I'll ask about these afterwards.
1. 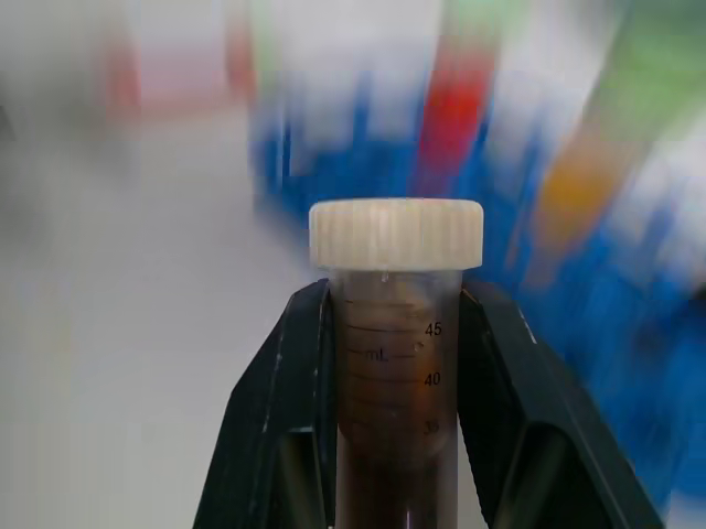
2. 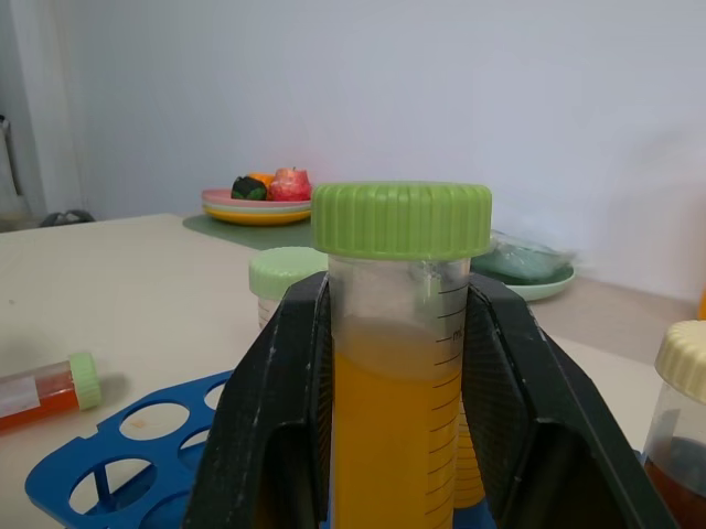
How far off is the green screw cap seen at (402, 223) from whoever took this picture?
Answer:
7.1 cm or so.
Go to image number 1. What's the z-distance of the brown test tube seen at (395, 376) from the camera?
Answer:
Close to 7.7 cm.
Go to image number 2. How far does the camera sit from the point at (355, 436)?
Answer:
About 8.7 cm.
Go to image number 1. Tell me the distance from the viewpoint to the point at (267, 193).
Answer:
Estimated at 25.3 cm.
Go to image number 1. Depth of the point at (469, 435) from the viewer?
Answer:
That's 7.7 cm.
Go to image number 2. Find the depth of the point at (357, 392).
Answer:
That's 8.5 cm.
